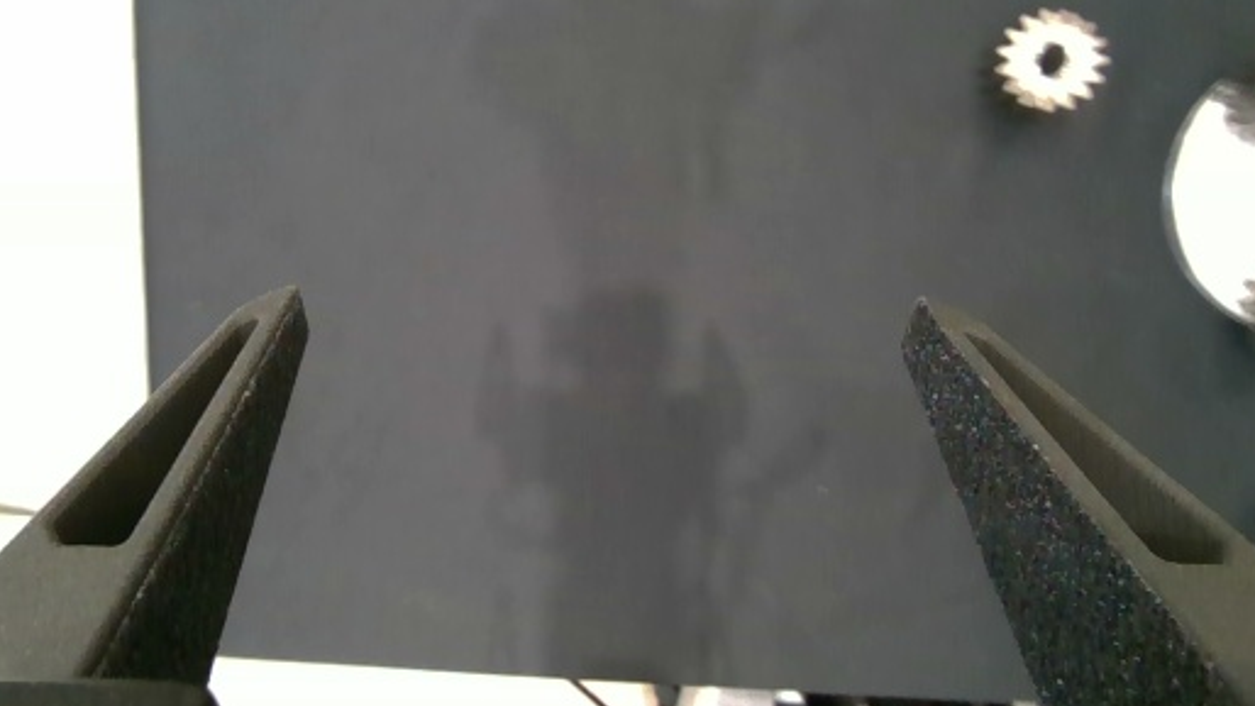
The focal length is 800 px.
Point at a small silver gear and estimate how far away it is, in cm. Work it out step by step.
Pixel: (1053, 52)
Edges: (1002, 61), (1107, 61)
Size in the image = 1107 - 1002 = 105 px
True size ≈ 4.5 cm
Depth = focal length · true size / size in the image = 800 · 4.5 / 105 = 34.3 cm
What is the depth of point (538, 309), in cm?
40.2
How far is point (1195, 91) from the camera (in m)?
0.361
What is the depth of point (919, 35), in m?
0.371
